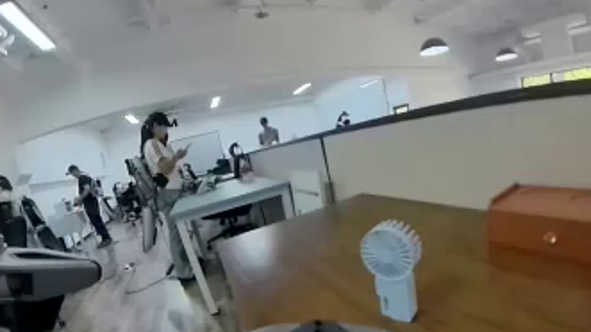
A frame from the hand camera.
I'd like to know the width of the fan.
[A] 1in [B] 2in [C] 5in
[B] 2in

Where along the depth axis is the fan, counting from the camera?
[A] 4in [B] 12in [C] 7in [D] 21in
[B] 12in

